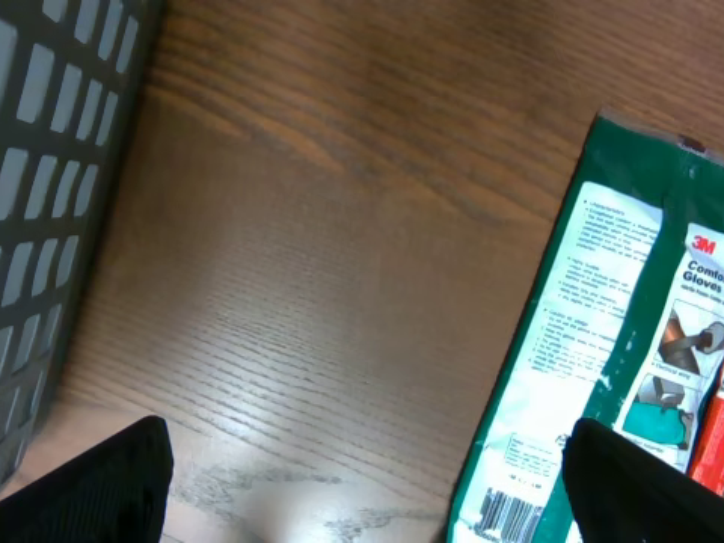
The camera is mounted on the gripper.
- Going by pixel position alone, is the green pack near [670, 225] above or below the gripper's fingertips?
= above
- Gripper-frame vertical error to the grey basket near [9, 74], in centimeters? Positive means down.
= -6.1
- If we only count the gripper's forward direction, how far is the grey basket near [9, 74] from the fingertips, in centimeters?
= 9.3
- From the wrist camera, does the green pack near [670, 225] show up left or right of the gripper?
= right
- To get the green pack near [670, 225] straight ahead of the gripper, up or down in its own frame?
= down
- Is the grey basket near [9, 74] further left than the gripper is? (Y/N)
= Y
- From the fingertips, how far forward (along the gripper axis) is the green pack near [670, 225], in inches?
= 8.0
